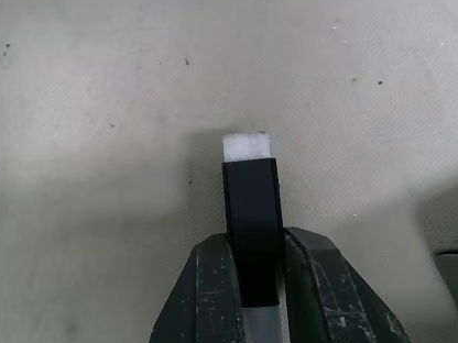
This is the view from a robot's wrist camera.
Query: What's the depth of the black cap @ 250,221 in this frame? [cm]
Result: It's about 9.4 cm away.
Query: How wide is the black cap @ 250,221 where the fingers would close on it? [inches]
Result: Looks like 0.5 in.
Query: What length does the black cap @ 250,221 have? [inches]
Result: Maybe 1.3 in.
